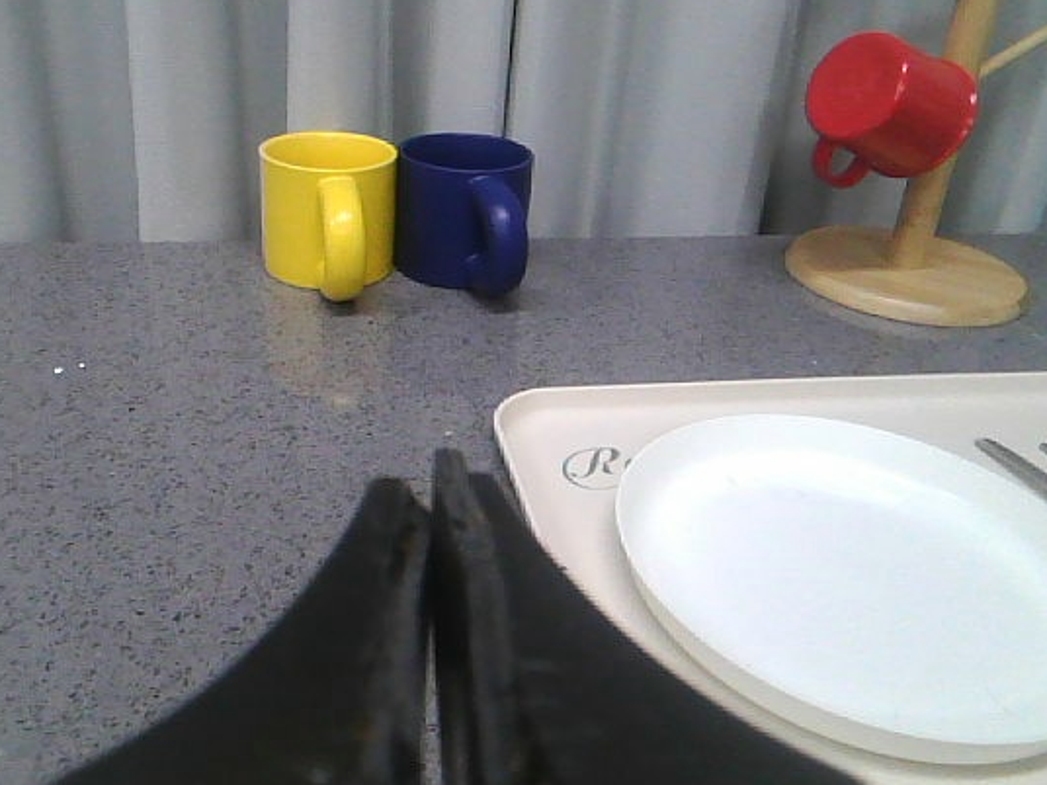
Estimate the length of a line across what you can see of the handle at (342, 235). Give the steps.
Real size ~ 7.4 cm
Endpoints: (341, 176), (344, 299)
Apparent size = sqrt((344 - 341)**2 + (299 - 176)**2) = 123 px
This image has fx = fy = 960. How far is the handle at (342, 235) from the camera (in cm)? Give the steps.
Distance = focal length * real size / apparent size = 960 * 7.4 / 123 = 57.8 cm
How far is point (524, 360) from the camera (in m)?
0.544
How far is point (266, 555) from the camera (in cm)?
38.2
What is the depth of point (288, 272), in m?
0.624
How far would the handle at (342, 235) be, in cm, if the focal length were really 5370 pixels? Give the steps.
Distance = focal length * real size / apparent size = 5370 * 7.4 / 123 = 323.1 cm
